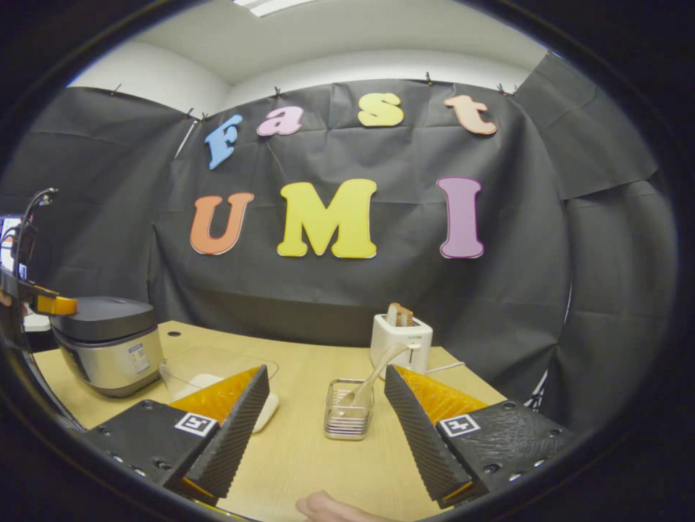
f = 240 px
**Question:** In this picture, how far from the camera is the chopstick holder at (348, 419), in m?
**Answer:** Close to 0.282 meters.

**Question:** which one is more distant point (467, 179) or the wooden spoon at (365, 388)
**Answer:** It's point (467, 179).

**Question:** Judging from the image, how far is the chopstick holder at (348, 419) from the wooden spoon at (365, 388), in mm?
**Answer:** Roughly 63 millimeters.

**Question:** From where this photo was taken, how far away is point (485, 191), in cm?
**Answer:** Its depth is about 71.2 centimeters.

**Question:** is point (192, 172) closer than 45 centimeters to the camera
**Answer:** no

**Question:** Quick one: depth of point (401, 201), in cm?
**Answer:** Roughly 77.9 centimeters from the viewpoint.

